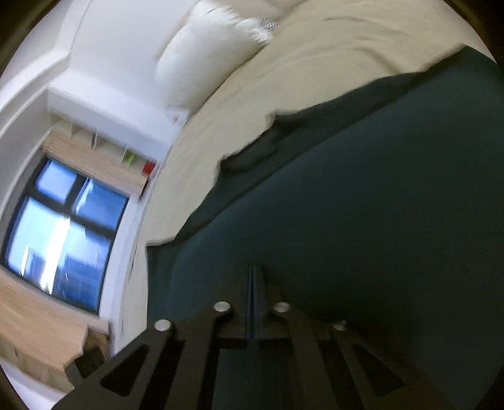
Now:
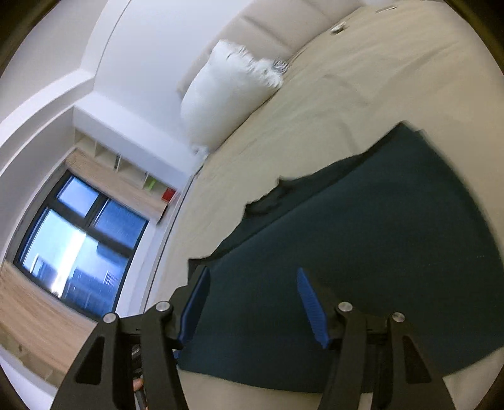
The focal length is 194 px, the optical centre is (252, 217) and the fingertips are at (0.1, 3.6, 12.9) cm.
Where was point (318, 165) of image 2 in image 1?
[339, 92]
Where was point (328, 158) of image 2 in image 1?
[353, 81]
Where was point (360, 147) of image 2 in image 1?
[404, 68]
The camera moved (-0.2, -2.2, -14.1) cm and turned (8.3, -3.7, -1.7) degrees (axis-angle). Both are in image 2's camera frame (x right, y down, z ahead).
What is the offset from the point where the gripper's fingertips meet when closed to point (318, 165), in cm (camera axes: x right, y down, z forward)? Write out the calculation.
Match in image 1: (339, 92)
Lens distortion: too large to triangulate
Depth by eye ≈ 31.9 cm
Right of the camera ≈ 11.7 cm
Down from the camera ≈ -9.3 cm
From the fingertips = (right, down, depth) − fingertips = (11.7, -9.3, 31.9) − (0.1, 3.6, 12.9) = (11.6, -12.9, 19.0) cm
Between the fingers? no
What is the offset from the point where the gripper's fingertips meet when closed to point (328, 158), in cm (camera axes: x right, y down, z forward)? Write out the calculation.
Match in image 1: (353, 81)
Lens distortion: too large to triangulate
Depth by eye ≈ 30.7 cm
Right of the camera ≈ 13.1 cm
Down from the camera ≈ -10.2 cm
From the fingertips = (right, down, depth) − fingertips = (13.1, -10.2, 30.7) − (0.1, 3.6, 12.9) = (13.0, -13.8, 17.8) cm
Between the fingers? no
